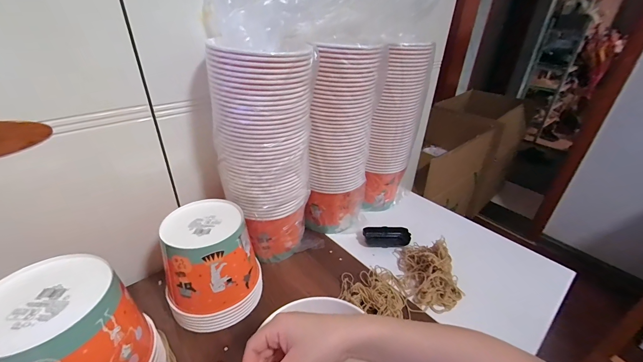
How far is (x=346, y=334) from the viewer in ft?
0.93

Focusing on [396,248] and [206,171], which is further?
[396,248]

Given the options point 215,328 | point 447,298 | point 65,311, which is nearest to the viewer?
point 65,311

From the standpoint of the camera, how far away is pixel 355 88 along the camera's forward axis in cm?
52.2

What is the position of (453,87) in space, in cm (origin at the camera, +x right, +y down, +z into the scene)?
(97.4, -68.5, 209.7)

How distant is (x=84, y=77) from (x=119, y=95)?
0.06m

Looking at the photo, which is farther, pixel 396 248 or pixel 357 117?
pixel 396 248

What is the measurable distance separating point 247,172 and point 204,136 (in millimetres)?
133

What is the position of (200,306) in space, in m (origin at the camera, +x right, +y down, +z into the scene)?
(-0.195, 0.203, 0.460)

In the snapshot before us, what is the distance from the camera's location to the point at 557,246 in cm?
204.4

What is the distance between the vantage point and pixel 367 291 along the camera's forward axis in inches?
21.18

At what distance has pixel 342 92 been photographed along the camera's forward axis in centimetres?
52.0

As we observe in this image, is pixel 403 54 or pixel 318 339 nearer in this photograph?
pixel 318 339

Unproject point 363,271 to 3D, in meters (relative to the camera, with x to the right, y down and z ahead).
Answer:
(0.088, 0.188, 0.593)

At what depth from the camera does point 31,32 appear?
47.8 centimetres

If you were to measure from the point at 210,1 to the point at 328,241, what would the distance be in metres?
0.53

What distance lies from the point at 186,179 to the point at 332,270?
357 millimetres

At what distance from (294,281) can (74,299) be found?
14.02 inches

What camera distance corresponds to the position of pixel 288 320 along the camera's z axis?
285mm

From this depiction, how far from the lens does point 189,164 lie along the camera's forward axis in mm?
562

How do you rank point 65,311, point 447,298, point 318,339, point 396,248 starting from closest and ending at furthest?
point 318,339 → point 65,311 → point 447,298 → point 396,248

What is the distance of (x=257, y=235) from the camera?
0.56 m

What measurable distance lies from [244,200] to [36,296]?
0.29m
